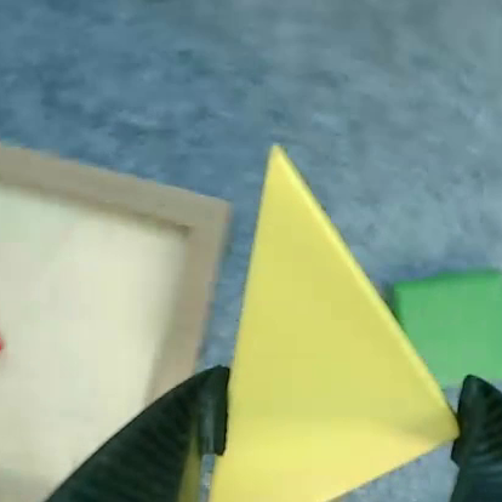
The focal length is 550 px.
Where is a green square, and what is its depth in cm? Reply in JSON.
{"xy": [451, 314], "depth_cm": 17.2}
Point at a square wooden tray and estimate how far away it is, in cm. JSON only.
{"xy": [87, 263], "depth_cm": 17.4}
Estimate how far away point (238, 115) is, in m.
0.17
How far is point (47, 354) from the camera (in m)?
0.18
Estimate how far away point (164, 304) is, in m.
0.18
